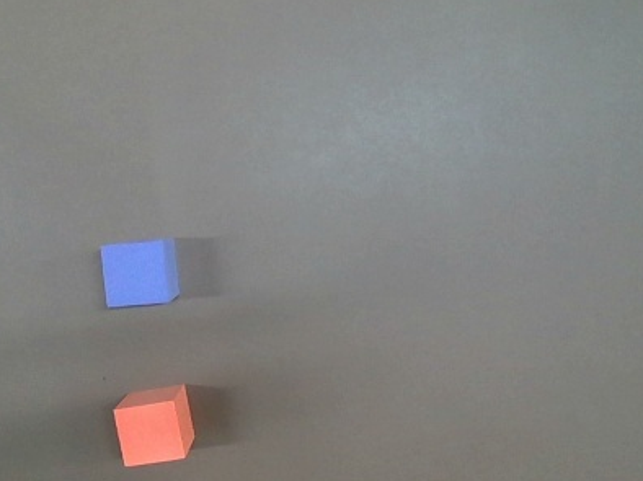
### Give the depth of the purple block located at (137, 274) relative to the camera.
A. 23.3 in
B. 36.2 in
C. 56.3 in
A. 23.3 in

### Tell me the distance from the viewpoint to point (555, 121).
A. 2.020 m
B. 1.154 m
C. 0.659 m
C. 0.659 m

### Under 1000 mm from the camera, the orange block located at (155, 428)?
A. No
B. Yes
B. Yes

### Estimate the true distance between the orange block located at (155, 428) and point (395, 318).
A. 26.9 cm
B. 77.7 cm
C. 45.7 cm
A. 26.9 cm

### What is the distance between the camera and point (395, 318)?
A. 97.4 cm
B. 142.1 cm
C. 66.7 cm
C. 66.7 cm

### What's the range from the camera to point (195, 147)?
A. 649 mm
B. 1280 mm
A. 649 mm

